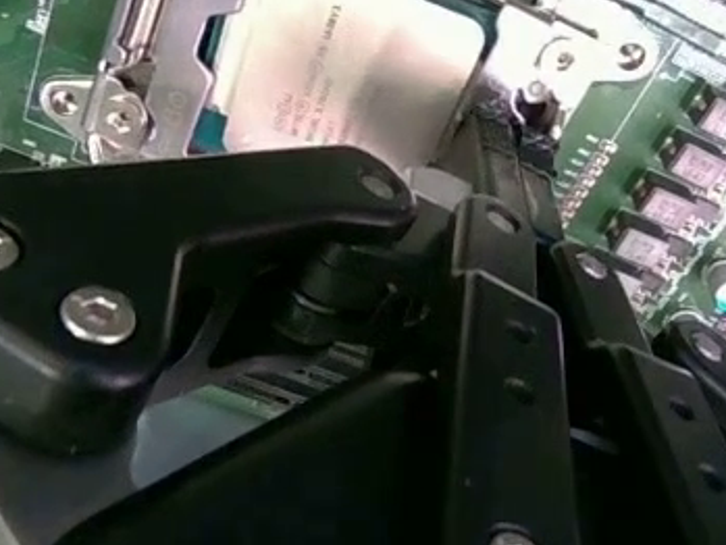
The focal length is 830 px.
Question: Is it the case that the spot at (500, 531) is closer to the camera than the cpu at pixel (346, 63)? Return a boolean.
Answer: True

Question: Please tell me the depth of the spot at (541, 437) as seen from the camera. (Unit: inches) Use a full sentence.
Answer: Looking through the camera, the spot at (541, 437) is about 3.1 inches away.

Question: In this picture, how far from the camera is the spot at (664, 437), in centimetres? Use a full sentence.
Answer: From the viewpoint of this photo, the spot at (664, 437) is 8.4 centimetres away.

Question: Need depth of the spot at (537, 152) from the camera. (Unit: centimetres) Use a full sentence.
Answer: From where the picture was taken, the spot at (537, 152) is about 14.7 centimetres away.

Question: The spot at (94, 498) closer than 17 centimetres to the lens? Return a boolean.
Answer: True

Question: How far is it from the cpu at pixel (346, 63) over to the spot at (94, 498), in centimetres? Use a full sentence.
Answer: The vector from the cpu at pixel (346, 63) to the spot at (94, 498) has a length of 9.5 centimetres.

